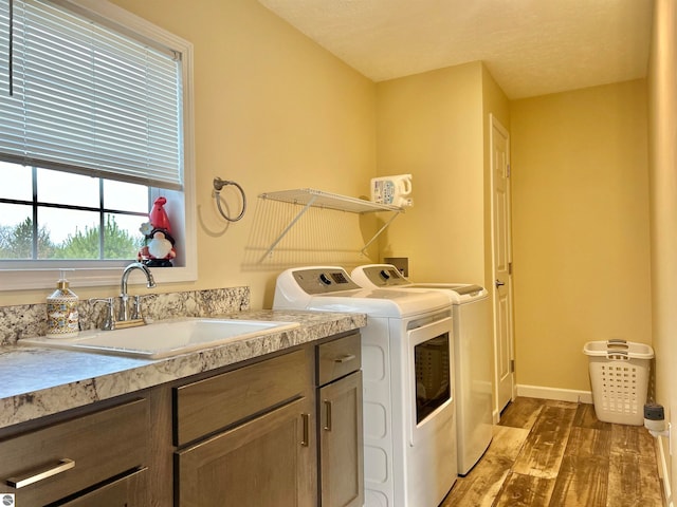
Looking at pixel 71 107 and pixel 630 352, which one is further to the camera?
pixel 630 352

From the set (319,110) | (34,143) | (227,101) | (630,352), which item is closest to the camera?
(34,143)

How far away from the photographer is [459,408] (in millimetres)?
2330

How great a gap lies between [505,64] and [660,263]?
1549mm

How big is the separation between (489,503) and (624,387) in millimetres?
1559

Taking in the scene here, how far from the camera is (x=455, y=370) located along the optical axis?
2328 millimetres

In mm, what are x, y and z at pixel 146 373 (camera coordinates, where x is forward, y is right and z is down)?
(997, -396, 248)

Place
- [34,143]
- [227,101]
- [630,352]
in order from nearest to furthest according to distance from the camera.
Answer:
[34,143]
[227,101]
[630,352]

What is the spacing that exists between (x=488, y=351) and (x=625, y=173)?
1.80m

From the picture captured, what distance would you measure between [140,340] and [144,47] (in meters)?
1.06

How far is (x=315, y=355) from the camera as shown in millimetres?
1629

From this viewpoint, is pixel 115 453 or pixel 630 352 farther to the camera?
pixel 630 352

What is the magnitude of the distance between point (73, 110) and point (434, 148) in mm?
2233

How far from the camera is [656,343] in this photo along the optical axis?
9.57 ft

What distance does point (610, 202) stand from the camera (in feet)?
11.6

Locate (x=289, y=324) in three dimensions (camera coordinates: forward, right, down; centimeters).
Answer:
(151, -15, 22)

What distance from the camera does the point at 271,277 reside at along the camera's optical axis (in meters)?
2.35

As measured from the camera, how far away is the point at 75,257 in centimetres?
164

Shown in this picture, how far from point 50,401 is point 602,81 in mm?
3858

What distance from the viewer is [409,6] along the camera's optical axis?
7.77 feet

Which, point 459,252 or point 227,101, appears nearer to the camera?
point 227,101

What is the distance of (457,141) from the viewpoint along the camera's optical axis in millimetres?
3107

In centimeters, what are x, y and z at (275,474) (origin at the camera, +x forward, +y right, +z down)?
(140, -18, 64)
